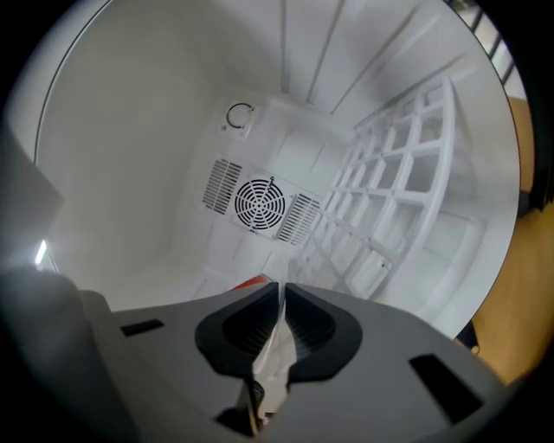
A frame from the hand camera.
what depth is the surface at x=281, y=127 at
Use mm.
176 mm.
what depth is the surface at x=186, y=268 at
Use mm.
216 mm.
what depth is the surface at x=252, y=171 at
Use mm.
193 mm.
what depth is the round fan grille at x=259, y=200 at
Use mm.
199 mm.
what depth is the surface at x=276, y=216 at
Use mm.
210 mm.
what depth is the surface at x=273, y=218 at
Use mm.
210 mm.
